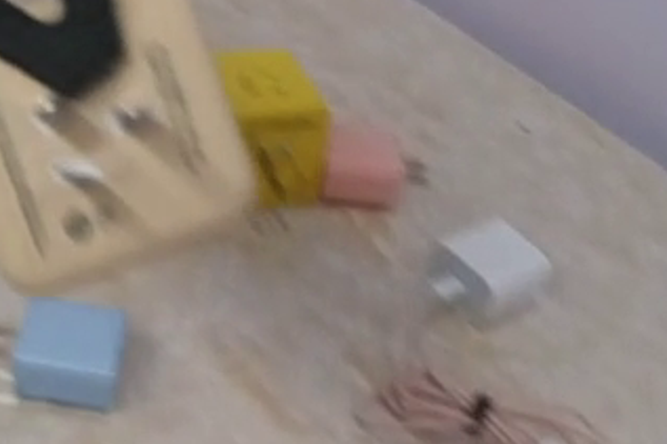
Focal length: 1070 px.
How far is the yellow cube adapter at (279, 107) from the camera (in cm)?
55.5
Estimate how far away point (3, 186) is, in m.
0.209
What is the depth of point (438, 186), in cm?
58.9
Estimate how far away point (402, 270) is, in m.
0.533
